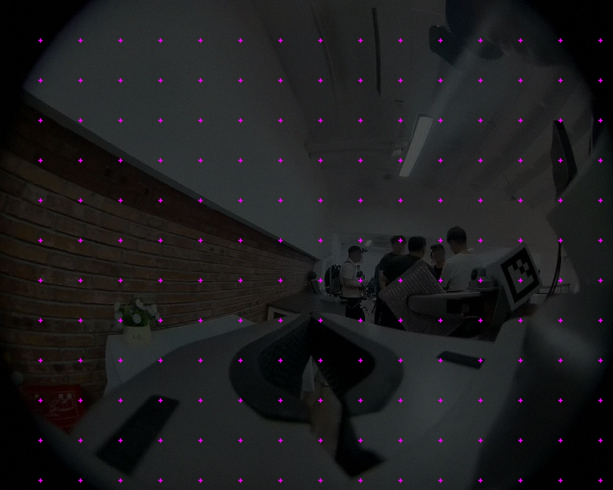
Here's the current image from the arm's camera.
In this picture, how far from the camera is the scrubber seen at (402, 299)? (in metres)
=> 0.19
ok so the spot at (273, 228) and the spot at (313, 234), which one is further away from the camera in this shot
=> spot at (313, 234)
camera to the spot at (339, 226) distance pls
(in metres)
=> 3.24
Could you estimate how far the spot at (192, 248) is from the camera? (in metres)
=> 0.66
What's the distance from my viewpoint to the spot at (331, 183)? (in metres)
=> 3.03
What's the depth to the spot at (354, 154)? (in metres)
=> 1.76
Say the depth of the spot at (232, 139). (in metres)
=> 0.65
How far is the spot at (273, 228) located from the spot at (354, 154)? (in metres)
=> 1.56
